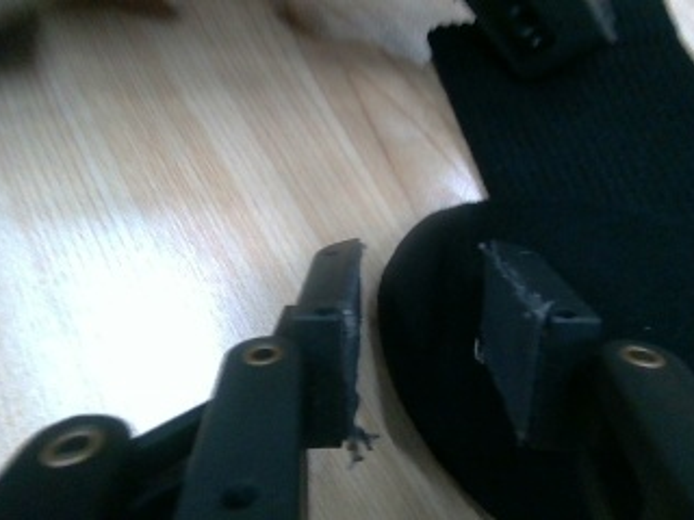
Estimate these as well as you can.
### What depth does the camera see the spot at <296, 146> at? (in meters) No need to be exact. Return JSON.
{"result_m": 0.13}

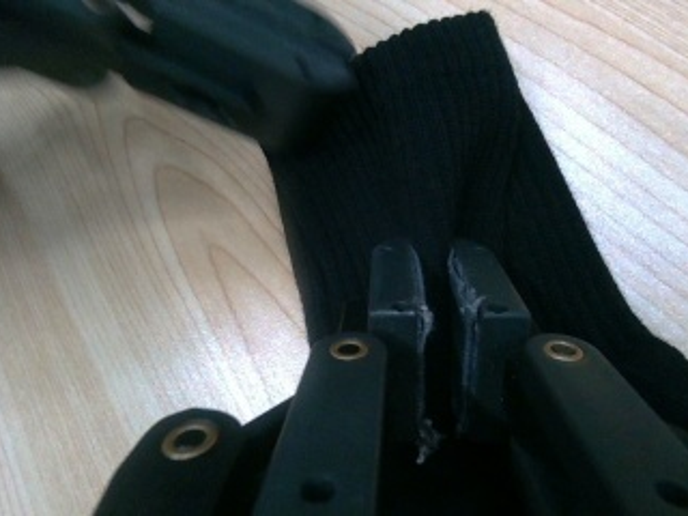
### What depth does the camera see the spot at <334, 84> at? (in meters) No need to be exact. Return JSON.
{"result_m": 0.10}

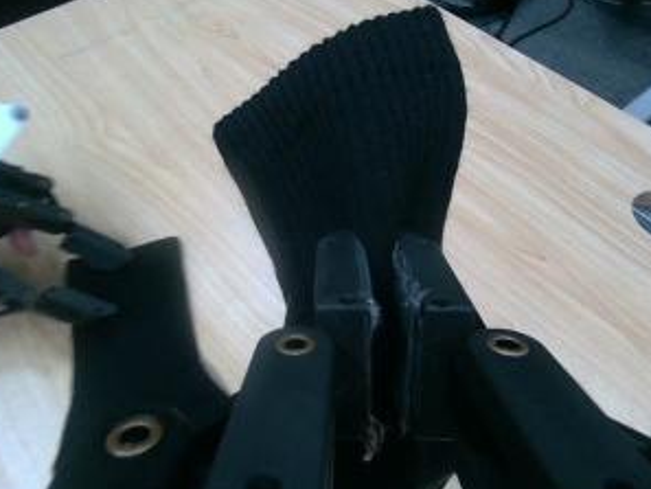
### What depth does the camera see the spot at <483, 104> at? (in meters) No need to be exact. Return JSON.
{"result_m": 0.43}

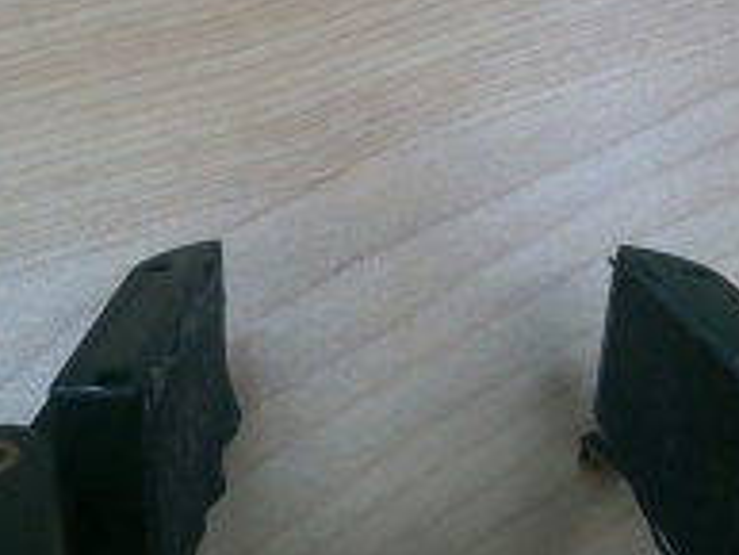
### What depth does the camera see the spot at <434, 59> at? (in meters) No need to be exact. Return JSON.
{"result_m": 0.13}

